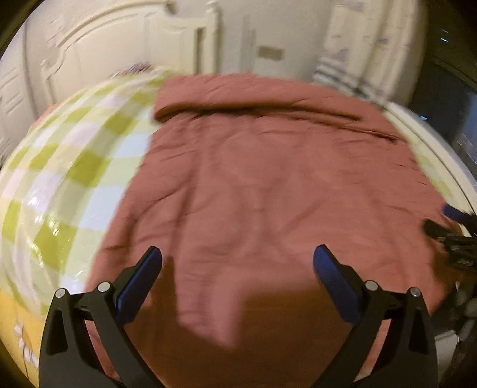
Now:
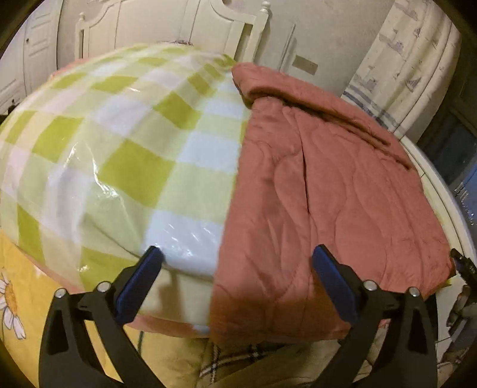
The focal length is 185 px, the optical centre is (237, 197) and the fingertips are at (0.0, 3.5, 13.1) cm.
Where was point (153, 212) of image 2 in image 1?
[63, 275]
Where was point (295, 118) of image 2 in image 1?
[203, 131]
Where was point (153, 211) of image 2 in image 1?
[63, 274]
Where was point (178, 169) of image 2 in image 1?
[79, 232]
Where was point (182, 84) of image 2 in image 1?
[96, 134]
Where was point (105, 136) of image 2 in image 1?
[33, 217]
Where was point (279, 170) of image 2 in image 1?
[141, 224]
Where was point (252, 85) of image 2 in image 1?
[157, 108]
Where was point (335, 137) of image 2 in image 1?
[264, 136]
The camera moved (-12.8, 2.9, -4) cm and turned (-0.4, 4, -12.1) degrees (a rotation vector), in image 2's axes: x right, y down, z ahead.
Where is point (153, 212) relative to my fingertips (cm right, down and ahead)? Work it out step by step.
In image 1: (63, 275)
Lens distortion: too large to triangulate
Depth ≈ 13.6 cm
Right of the camera ≈ -6.6 cm
Down from the camera ≈ 1.2 cm
Offset = (right, down, depth) - fingertips = (-6.6, 1.2, 13.6) - (0.0, 3.5, 13.1) = (-6.6, -2.3, 0.5) cm
Is that point where the fingertips would close? no
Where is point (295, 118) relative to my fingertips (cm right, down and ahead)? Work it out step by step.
In image 1: (203, 131)
Lens distortion: too large to triangulate
Depth ≈ 25.6 cm
Right of the camera ≈ 9.0 cm
Down from the camera ≈ -12.2 cm
Offset = (right, down, depth) - fingertips = (9.0, -12.2, 25.6) - (0.0, 3.5, 13.1) = (9.0, -15.7, 12.5) cm
Is that point where the fingertips would close? no
